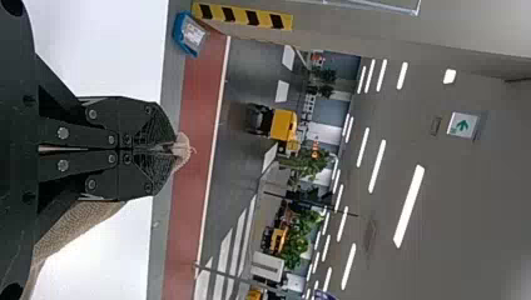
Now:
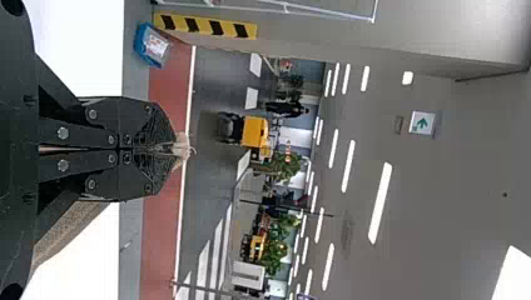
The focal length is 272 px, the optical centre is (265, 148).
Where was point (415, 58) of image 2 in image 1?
[460, 54]
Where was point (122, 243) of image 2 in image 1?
[152, 221]
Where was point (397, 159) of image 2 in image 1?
[431, 162]
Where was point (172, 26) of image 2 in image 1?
[209, 16]
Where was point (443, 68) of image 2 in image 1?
[492, 66]
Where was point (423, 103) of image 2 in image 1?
[466, 103]
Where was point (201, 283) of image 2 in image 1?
[221, 268]
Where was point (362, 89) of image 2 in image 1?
[398, 87]
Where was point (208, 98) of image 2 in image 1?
[239, 88]
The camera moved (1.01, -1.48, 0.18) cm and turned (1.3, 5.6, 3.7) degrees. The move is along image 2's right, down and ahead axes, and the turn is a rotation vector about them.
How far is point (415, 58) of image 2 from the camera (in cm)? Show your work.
In image 1: (460, 54)
Lens distortion: small
Without the rotation = (460, 54) rotated by (-1.3, -5.6, -3.7) degrees = (415, 56)
Shift in y = 56 - 58 = -2 px, too small to triangulate
Estimated depth ≈ 200.8 cm
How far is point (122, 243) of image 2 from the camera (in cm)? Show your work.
In image 1: (152, 221)
Lens distortion: small
Without the rotation = (152, 221) rotated by (-1.3, -5.6, -3.7) degrees = (124, 240)
Shift in y = 240 - 243 = -3 px, too small to triangulate
Estimated depth ≈ 206.5 cm
